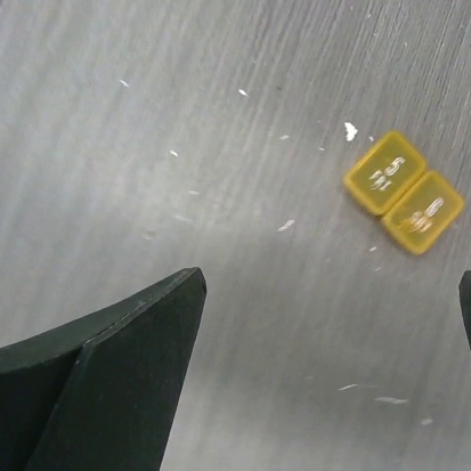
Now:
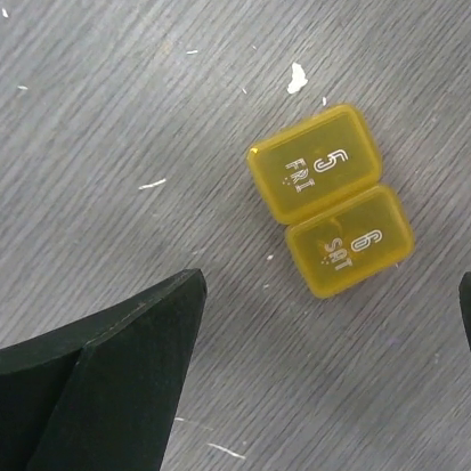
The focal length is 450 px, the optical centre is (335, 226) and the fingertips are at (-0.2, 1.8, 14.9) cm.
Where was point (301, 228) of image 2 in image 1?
[392, 213]
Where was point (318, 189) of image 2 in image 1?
[394, 185]
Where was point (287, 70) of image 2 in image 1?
[343, 128]
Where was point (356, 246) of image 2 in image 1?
[429, 213]
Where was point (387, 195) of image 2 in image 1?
[435, 175]
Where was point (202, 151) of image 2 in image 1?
[309, 194]
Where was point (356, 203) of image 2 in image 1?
[419, 187]
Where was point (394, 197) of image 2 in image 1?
[440, 175]
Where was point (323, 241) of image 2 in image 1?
[407, 217]
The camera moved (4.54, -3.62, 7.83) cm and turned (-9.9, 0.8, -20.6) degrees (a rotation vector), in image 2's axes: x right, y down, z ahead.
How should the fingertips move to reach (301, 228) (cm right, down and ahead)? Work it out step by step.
Same point in image 1: (392, 213)
Lens distortion: small
With the camera's turn undone = (392, 213) rotated by (9.9, -0.8, 20.6) degrees = (402, 156)
Shift in x = 402 - 301 = 101 px
Pixels from centre = 402 - 335 = 67 px
Depth = (focal length × move right - pixels from centre × move ahead) / shift = (450 × 4.54 - 67 × 7.83) / 101 = (2043 - 524.61) / 101 = 1518.39 / 101 = 15.0 cm
Right of the camera = (x - centre x) × depth / focal length = (301 - 335) × 15.0 / 450 = -1.1 cm
Down from the camera = (y - centre y) × depth / focal length = (228 - 226) × 15.0 / 450 = 0.1 cm
From the fingertips = (right, down, depth) - fingertips = (-1.1, 0.1, 15.0) - (-0.2, 1.8, 14.9) = (-0.9, -1.7, 0.1) cm
Between the fingers? maybe
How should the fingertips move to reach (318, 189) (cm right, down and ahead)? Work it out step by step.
Same point in image 1: (394, 185)
Lens distortion: small
With the camera's turn undone = (394, 185) rotated by (9.9, -0.8, 20.6) degrees = (414, 130)
Shift in x = 414 - 318 = 96 px
Pixels from centre = 414 - 335 = 79 px
Depth = (focal length × move right - pixels from centre × move ahead) / shift = (450 × 4.54 - 79 × 7.83) / 96 = (2043 - 618.57) / 96 = 1424.43 / 96 = 14.8 cm
Right of the camera = (x - centre x) × depth / focal length = (318 - 335) × 14.8 / 450 = -0.6 cm
Down from the camera = (y - centre y) × depth / focal length = (189 - 226) × 14.8 / 450 = -1.2 cm
From the fingertips = (right, down, depth) - fingertips = (-0.6, -1.2, 14.8) - (-0.2, 1.8, 14.9) = (-0.4, -3.0, -0.1) cm
Between the fingers? no
